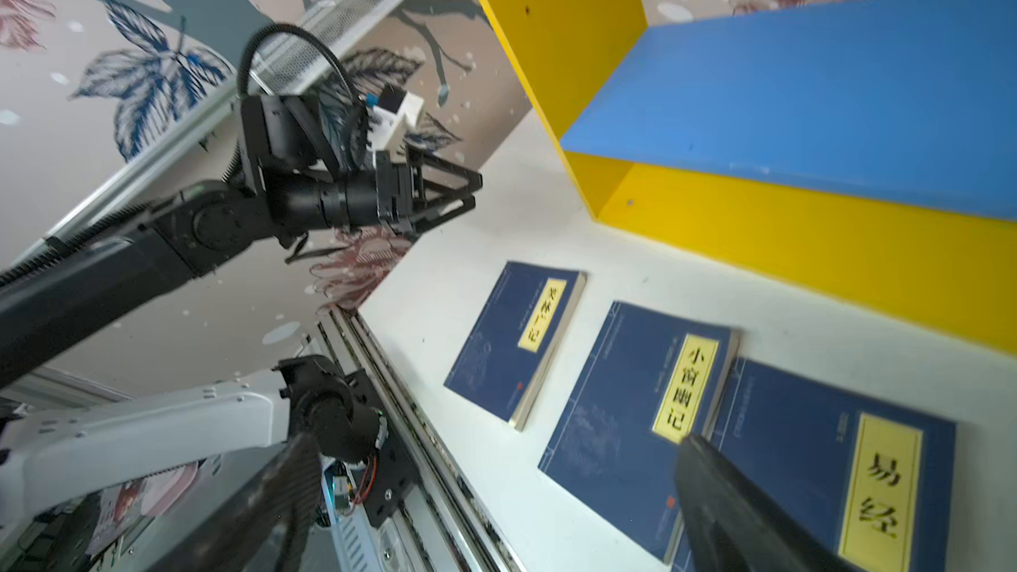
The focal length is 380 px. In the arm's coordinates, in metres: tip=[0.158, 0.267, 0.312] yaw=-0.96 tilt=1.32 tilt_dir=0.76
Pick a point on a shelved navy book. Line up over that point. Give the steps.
Shelved navy book: at (849, 457)
Spot straight below the gripper: below the image
Offset right in the image ≈ 0.121 m
Offset up in the image ≈ 0.057 m
Image right, in the arm's axes = (cos(yaw), sin(yaw)) = (cos(-0.96), sin(-0.96)) = (0.574, -0.819)
Image up, in the arm's axes = (-sin(yaw), cos(yaw)) = (0.819, 0.574)
Move = offset right × image right + offset up × image up = 0.121 × (0.574, -0.819) + 0.057 × (0.819, 0.574) = (0.116, -0.066) m
Goal = tip + move = (0.158, 0.267) + (0.116, -0.066) = (0.274, 0.201) m
Distance to move = √(0.116² + (-0.066)²) = 0.133 m
Lined up before the move (within 0.02 m)? 0.133 ≥ 0.02, so no
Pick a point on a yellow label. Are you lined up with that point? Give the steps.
Yellow label: at (879, 514)
Spot straight below the gripper: below the image
Offset right in the image ≈ 0.119 m
Offset up in the image ≈ 0.027 m
Image right, in the arm's axes = (cos(yaw), sin(yaw)) = (cos(-0.96), sin(-0.96)) = (0.574, -0.819)
Image up, in the arm's axes = (-sin(yaw), cos(yaw)) = (0.819, 0.574)
Move = offset right × image right + offset up × image up = 0.119 × (0.574, -0.819) + 0.027 × (0.819, 0.574) = (0.090, -0.082) m
Goal = tip + move = (0.158, 0.267) + (0.090, -0.082) = (0.248, 0.185) m
Distance to move = √(0.090² + (-0.082)²) = 0.122 m
Lined up (within 0.02 m)? 0.122 ≥ 0.02, so no
